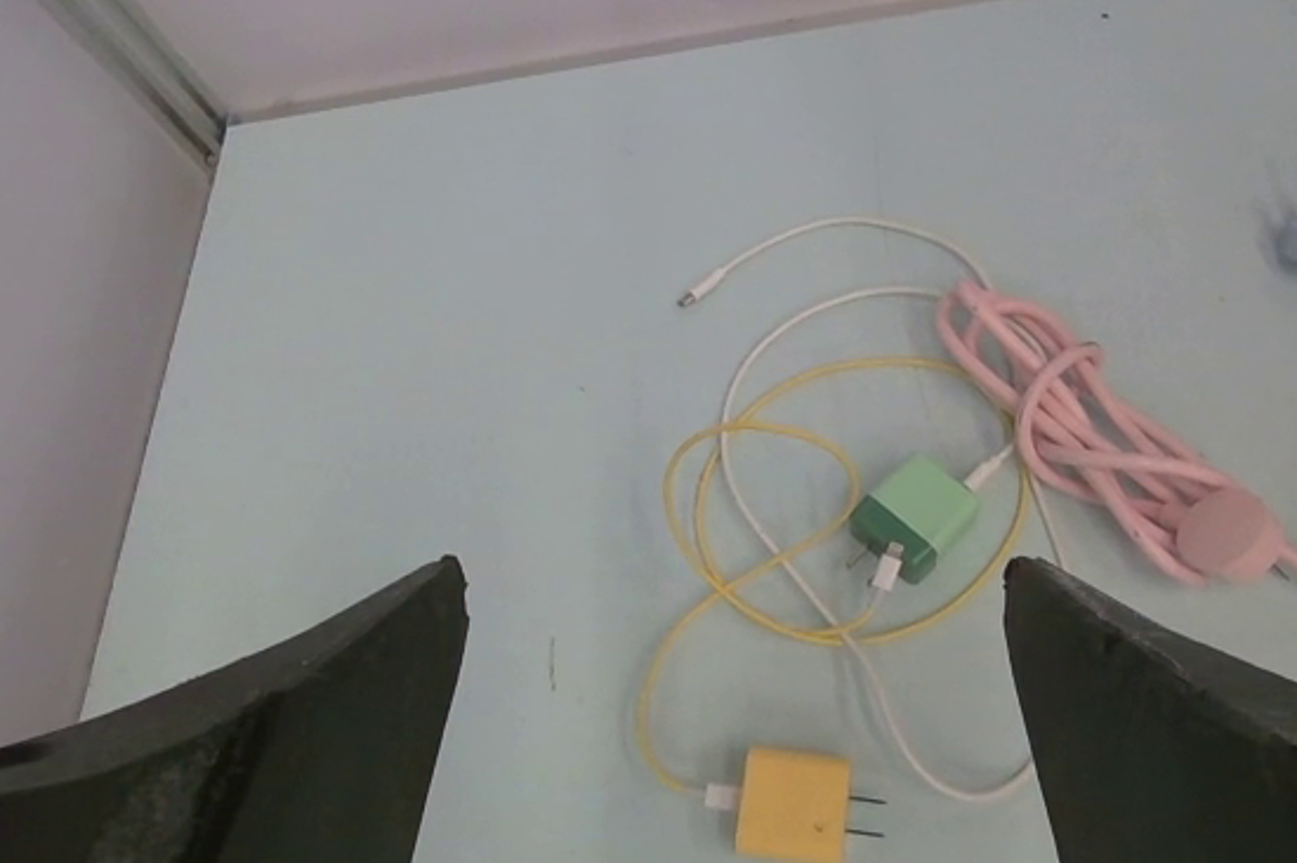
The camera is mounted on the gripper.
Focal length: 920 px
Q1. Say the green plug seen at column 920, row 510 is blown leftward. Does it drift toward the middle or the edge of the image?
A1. The middle.

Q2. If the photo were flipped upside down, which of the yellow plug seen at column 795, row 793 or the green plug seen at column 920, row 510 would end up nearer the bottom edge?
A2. The green plug.

